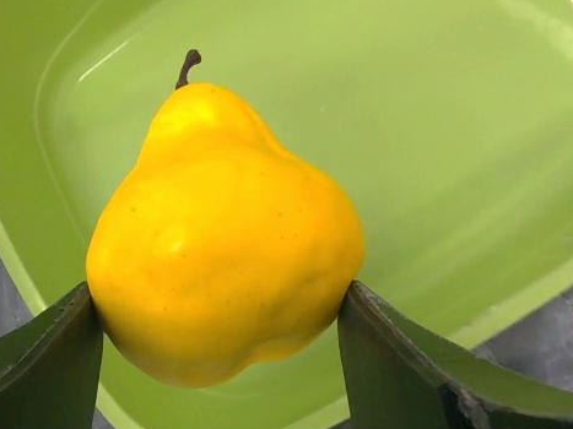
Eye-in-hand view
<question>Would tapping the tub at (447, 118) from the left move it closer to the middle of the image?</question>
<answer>no</answer>
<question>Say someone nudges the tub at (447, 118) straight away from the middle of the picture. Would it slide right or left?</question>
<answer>right</answer>
